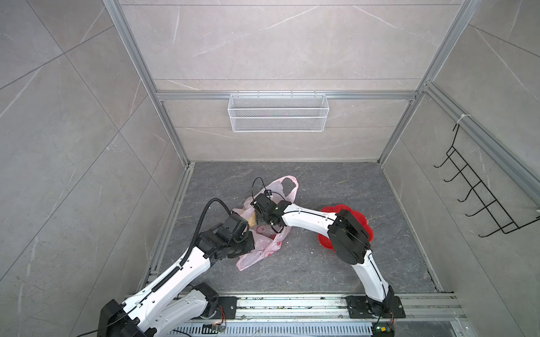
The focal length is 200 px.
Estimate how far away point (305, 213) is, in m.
0.630
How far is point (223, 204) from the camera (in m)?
0.689
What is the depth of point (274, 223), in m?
0.701
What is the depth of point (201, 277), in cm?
82.5
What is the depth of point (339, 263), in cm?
85.9
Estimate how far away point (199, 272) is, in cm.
50.8
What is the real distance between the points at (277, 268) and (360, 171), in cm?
72.8
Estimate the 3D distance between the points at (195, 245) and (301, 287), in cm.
48.2
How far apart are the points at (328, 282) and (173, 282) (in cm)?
59.0
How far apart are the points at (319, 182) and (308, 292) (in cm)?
55.6
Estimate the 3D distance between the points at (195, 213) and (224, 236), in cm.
49.3
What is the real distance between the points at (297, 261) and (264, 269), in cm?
14.3
